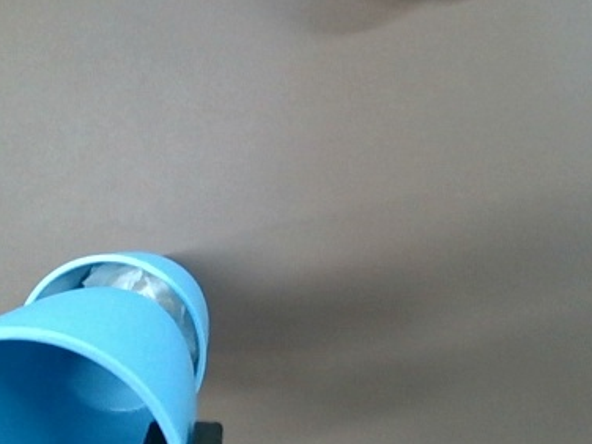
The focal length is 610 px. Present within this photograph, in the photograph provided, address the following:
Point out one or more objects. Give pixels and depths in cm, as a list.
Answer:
- blue cup (29, 418): 20.4 cm

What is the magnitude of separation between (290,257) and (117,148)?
4.61 inches

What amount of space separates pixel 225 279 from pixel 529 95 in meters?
0.198

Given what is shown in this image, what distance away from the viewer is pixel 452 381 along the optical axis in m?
0.356

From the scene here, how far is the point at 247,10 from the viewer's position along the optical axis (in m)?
0.343

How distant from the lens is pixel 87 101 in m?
0.340

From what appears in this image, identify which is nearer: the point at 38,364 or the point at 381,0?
the point at 38,364

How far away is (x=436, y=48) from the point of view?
0.349m

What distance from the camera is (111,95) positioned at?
0.341 meters

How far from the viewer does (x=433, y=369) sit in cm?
35.5

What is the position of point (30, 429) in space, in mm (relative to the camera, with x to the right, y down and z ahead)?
(-93, 73, 203)

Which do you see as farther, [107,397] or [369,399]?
[369,399]

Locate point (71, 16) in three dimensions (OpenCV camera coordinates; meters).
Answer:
(-0.128, -0.118, 0.339)

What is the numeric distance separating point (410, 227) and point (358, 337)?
69 millimetres

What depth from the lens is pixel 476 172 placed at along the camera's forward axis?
13.90 inches

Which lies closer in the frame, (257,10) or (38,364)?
(38,364)

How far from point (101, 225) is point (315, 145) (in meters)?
0.131

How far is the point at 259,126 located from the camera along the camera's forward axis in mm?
346
